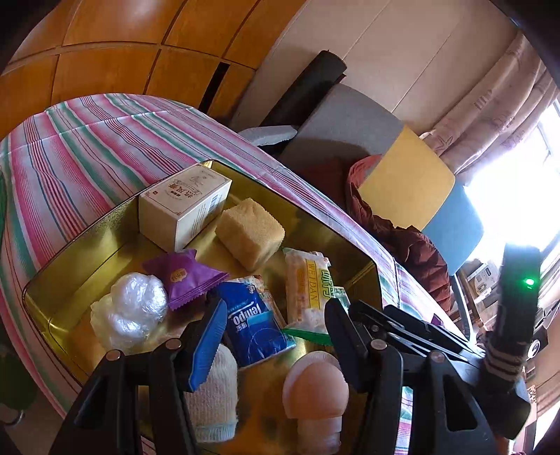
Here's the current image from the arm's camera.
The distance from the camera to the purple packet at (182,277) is 5.9 in.
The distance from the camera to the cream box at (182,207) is 6.9 in.
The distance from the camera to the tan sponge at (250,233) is 8.5 in.
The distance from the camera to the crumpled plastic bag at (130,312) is 4.5 in.
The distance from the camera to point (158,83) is 21.9 in.
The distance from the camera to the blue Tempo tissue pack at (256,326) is 6.2 in.
